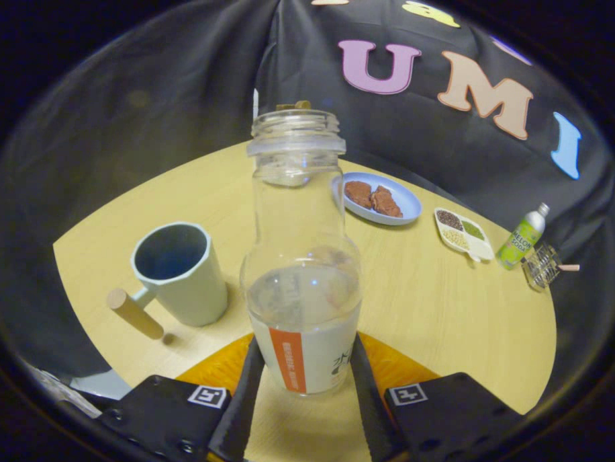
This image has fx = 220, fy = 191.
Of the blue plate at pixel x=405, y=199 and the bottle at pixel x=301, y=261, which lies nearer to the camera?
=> the bottle
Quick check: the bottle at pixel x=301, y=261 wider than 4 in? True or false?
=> false
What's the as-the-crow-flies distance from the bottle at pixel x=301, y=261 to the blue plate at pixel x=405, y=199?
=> 46.8 cm
